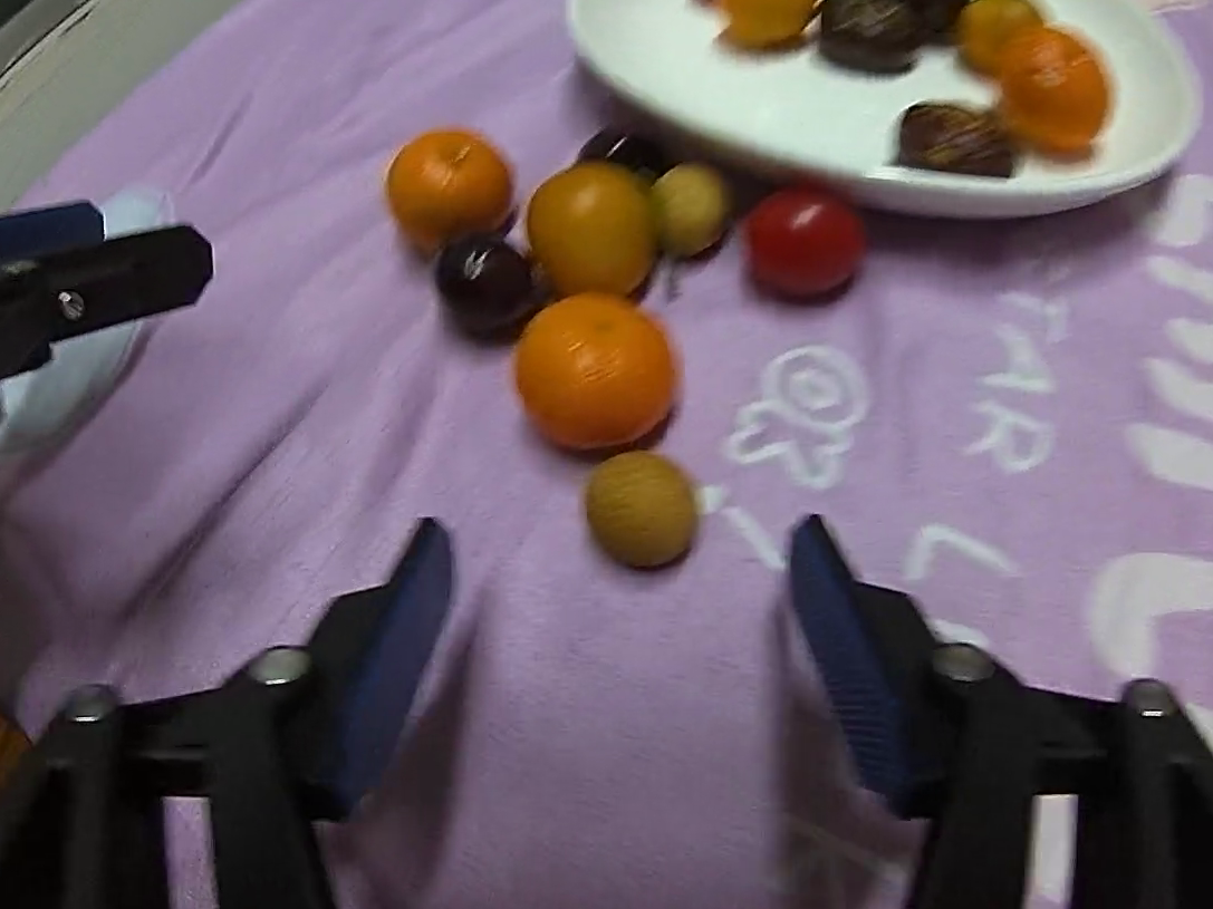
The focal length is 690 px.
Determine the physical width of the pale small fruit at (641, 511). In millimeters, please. Approx. 23 mm.
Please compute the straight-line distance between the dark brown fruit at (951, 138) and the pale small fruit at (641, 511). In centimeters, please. Approx. 13.5 cm.
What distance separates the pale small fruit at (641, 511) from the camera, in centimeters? Approx. 13.6 cm.
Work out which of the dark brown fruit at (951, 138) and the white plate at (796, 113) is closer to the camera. The dark brown fruit.
